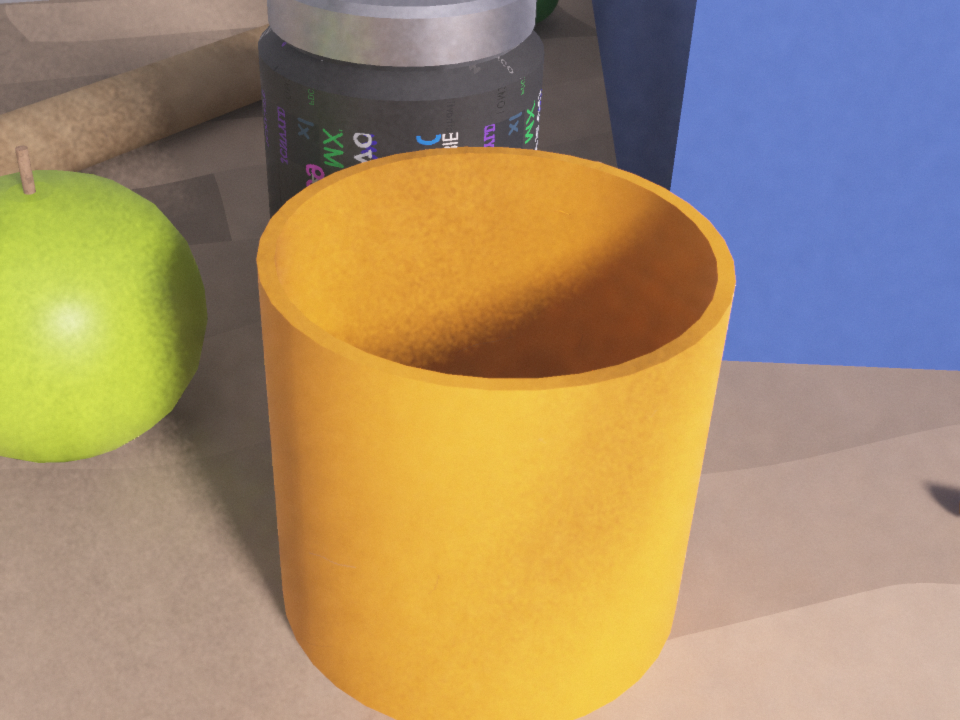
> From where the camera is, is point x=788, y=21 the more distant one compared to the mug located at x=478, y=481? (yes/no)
yes
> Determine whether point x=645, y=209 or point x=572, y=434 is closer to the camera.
point x=572, y=434
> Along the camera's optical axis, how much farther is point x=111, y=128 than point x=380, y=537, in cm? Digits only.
19.3
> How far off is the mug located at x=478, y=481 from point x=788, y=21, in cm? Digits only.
14.5
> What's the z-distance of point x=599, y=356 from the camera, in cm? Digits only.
26.4
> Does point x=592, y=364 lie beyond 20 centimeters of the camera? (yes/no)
yes
